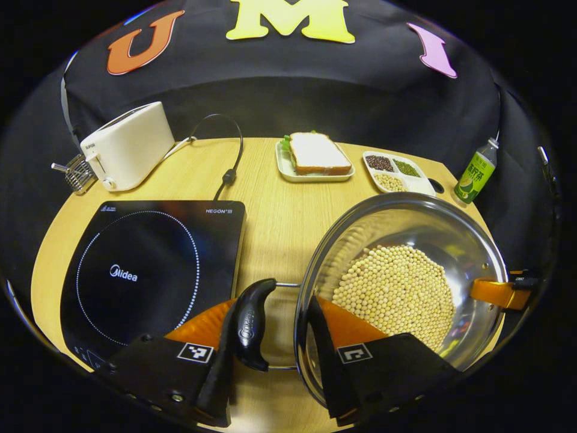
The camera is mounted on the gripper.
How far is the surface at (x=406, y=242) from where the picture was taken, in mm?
213 millimeters.
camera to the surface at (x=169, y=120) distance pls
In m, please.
0.420 meters.
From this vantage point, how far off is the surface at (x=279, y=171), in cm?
34.9 centimeters.
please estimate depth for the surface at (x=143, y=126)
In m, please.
0.263 meters.
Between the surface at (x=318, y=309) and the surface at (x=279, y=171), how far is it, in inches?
11.4 inches.
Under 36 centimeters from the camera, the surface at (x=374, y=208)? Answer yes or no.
Yes.
